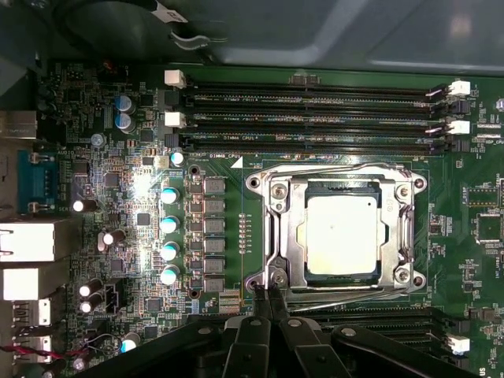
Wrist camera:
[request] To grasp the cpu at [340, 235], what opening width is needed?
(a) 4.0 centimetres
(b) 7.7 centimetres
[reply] (a) 4.0 centimetres
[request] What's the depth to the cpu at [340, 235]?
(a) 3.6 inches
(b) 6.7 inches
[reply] (b) 6.7 inches
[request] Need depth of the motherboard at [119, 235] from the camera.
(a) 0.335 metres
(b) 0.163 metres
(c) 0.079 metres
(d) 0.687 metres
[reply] (b) 0.163 metres
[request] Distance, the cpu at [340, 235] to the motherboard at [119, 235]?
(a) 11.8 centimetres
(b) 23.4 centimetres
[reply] (a) 11.8 centimetres
